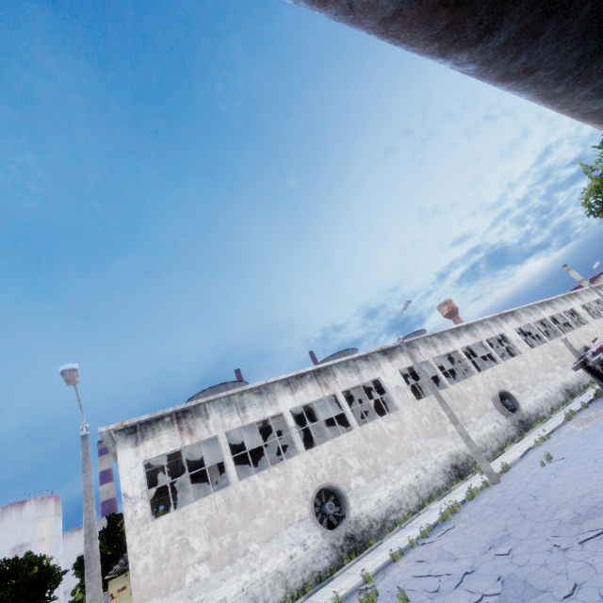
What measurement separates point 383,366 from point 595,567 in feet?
56.4

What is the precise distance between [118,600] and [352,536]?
58.4 ft

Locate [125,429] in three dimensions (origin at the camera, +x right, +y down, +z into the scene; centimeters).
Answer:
(-897, 652, 1540)

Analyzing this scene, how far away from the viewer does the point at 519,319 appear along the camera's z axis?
1351 inches

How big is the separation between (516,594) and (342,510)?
1116 centimetres

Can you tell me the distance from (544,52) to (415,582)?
1315 centimetres

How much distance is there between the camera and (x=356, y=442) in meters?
19.0

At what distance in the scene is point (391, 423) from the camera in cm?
2059

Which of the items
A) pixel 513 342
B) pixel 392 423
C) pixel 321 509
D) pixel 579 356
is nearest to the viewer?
pixel 321 509

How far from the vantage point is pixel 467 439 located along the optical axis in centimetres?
1627

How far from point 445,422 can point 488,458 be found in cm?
362

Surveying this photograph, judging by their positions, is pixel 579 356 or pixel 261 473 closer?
pixel 261 473

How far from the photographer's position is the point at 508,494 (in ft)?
42.8

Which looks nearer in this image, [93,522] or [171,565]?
[93,522]

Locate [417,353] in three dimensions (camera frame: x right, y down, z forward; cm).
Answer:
(989, 444, 2562)

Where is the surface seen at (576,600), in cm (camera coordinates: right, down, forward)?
(523, 570, 575)

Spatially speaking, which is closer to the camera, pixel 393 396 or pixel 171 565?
pixel 171 565

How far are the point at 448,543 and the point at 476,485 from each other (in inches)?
281

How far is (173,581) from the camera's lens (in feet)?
41.3

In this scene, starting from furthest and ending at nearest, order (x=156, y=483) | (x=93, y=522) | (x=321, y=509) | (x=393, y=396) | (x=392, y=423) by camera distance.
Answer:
1. (x=156, y=483)
2. (x=393, y=396)
3. (x=392, y=423)
4. (x=321, y=509)
5. (x=93, y=522)

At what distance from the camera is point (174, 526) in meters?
13.7

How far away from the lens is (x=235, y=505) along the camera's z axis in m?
14.9

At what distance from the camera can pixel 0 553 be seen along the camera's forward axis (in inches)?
3127
